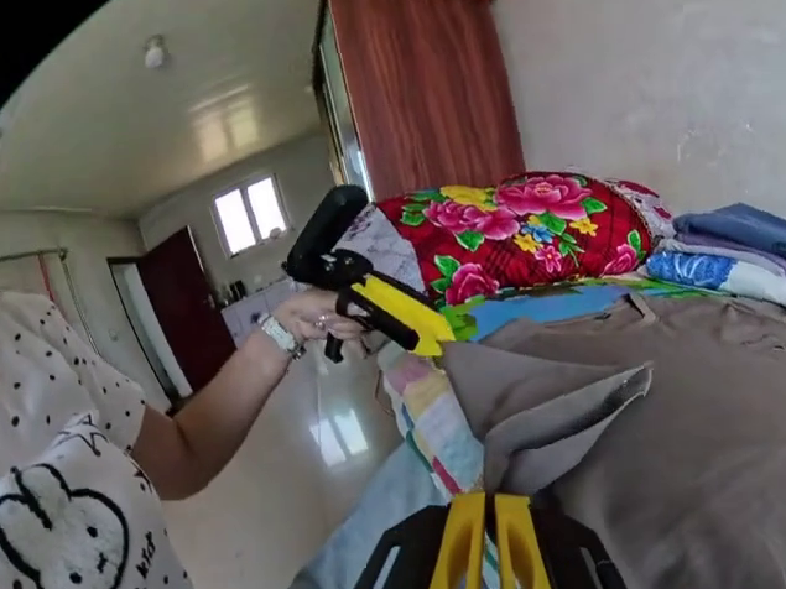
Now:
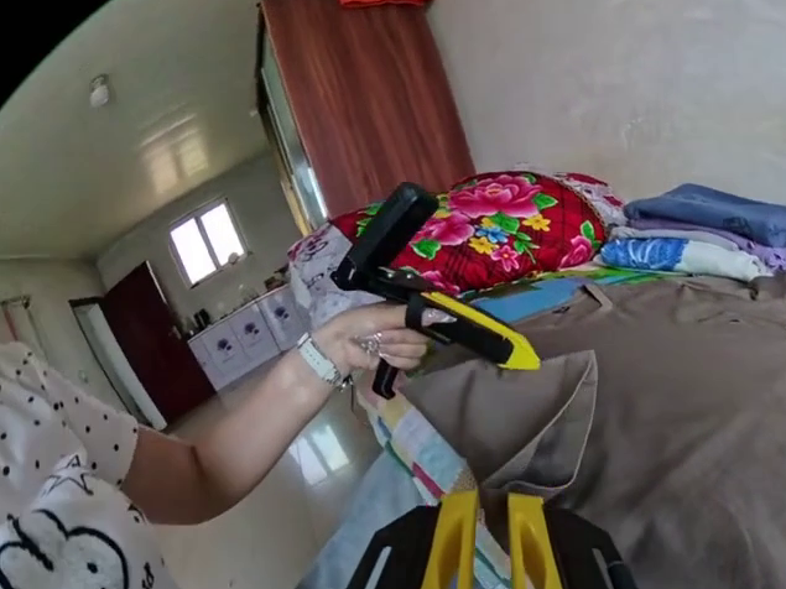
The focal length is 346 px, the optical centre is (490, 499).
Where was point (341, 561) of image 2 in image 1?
[347, 551]
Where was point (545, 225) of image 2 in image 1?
[592, 230]
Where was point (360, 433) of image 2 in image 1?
[383, 420]
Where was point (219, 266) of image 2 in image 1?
[260, 239]
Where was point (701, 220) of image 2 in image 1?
[750, 242]
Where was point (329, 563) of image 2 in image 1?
[336, 552]
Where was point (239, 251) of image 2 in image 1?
[281, 227]
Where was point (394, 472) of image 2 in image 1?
[412, 464]
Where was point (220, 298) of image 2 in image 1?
[258, 271]
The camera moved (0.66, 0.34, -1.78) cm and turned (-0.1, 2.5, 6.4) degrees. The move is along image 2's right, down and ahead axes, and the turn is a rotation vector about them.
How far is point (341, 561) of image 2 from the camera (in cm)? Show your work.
Same point in image 1: (347, 551)
Lens distortion: too large to triangulate
Depth by eye ~ 46.3 cm
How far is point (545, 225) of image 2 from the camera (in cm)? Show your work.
Same point in image 1: (592, 230)
Lens distortion: too large to triangulate
Depth by eye ~ 80.3 cm
